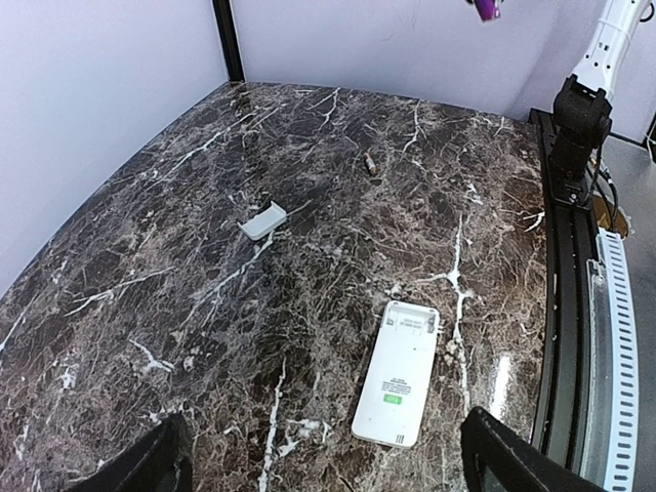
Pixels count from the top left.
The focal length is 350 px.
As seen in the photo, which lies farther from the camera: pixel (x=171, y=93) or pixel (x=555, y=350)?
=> pixel (x=171, y=93)
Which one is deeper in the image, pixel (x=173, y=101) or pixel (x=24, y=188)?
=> pixel (x=173, y=101)
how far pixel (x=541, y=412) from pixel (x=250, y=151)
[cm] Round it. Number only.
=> 54
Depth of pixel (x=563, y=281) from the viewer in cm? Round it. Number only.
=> 34
